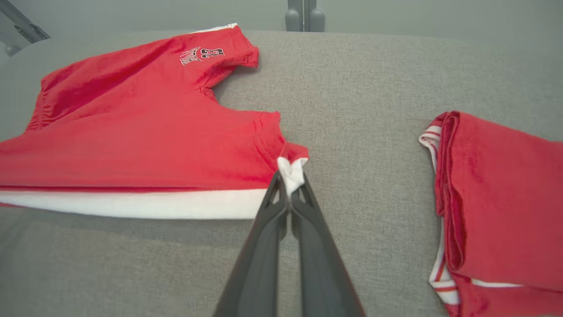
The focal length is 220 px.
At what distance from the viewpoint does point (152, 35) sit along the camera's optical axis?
382 millimetres

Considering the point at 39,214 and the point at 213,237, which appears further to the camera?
the point at 39,214

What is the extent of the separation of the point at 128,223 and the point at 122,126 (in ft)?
0.36

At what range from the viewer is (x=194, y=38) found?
0.32 metres

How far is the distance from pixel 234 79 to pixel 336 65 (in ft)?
0.46

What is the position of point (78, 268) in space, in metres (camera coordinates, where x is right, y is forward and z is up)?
(-0.211, 0.215, -0.114)

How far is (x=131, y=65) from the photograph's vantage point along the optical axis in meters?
0.29

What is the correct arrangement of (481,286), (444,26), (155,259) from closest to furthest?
(481,286) < (155,259) < (444,26)

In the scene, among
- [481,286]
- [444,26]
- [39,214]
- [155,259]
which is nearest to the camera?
[481,286]

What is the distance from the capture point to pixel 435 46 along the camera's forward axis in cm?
30.9

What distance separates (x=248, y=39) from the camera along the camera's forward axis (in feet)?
1.13

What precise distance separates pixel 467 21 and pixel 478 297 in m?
0.62

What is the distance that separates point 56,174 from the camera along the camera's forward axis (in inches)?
8.04

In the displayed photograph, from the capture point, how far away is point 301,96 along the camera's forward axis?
0.889 ft

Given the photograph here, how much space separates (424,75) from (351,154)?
0.16 metres

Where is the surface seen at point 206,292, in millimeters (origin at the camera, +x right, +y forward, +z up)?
(-68, 195, -122)

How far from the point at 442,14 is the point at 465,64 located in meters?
0.34

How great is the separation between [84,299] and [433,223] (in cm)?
34.8

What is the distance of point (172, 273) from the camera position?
20.3cm

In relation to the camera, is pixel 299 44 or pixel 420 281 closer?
pixel 420 281

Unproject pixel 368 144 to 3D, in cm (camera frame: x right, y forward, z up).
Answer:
(9.4, 23.6, 1.5)

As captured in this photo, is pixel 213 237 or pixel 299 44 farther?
pixel 299 44

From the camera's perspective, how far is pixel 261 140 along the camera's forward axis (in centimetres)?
20.3
